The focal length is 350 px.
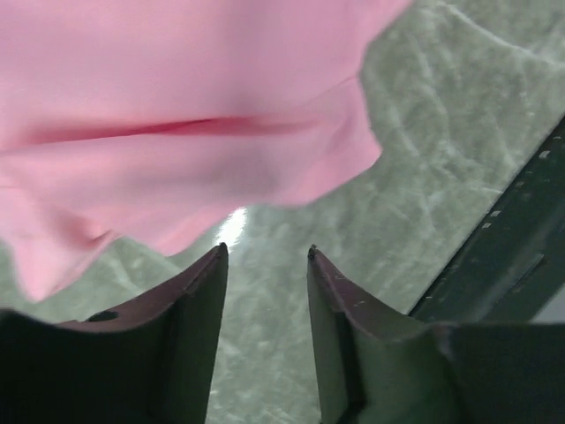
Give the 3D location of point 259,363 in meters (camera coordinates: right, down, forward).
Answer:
(-0.018, 0.124, 0.286)

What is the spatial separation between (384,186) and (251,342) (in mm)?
157

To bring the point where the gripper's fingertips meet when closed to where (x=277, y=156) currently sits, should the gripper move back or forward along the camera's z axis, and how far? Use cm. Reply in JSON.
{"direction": "forward", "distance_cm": 5.0}

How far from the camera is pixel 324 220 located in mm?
238

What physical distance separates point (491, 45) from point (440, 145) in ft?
0.21

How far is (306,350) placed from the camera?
0.29 metres

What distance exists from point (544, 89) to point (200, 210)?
0.781 feet

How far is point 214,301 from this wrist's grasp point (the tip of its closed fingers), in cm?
3.4

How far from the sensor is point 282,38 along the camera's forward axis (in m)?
0.17

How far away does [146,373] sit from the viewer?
2.49 inches

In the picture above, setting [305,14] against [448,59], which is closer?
[305,14]

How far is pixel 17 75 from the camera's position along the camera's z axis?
15.9 cm

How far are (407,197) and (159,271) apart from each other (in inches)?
7.01

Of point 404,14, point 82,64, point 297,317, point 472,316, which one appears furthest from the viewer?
point 472,316

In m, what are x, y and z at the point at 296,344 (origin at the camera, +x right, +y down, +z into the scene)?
(0.012, 0.108, 0.284)

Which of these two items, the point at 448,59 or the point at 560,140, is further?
the point at 560,140

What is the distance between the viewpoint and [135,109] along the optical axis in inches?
6.78

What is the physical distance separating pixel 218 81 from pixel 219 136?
0.03m

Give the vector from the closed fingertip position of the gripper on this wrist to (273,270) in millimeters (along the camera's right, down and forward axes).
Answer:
(0, 23, 99)

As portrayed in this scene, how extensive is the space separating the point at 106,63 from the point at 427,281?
267 mm

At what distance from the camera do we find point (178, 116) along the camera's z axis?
0.590ft

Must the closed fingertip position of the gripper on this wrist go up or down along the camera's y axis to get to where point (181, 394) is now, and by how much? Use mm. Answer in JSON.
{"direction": "down", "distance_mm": 27}

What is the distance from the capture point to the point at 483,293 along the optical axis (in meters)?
0.29

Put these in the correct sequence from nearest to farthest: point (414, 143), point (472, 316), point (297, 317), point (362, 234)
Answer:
point (414, 143) < point (362, 234) < point (297, 317) < point (472, 316)

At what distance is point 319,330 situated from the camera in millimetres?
109

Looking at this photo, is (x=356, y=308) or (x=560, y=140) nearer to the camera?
(x=356, y=308)

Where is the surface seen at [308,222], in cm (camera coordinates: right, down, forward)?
(1.9, 0.5, 23.6)
